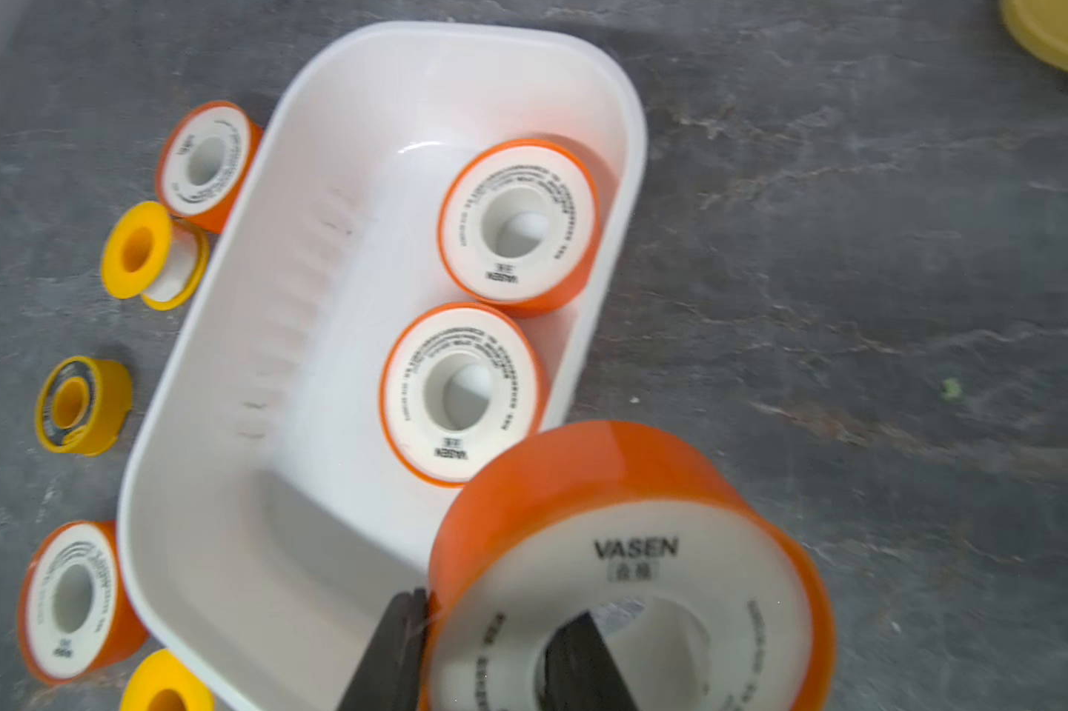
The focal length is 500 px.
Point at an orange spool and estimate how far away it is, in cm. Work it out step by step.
Location: (81, 629)
Opposite edges: (50, 534), (93, 671)
Size in pixels = √((93 - 50)² + (671 - 534)²) = 144 px
Actual size ≈ 7.3 cm
Depth = focal length × actual size / size in pixels = 500 × 7.3 / 144 = 25.3 cm
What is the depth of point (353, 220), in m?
0.268
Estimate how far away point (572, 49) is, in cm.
18.2
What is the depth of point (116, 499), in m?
0.292
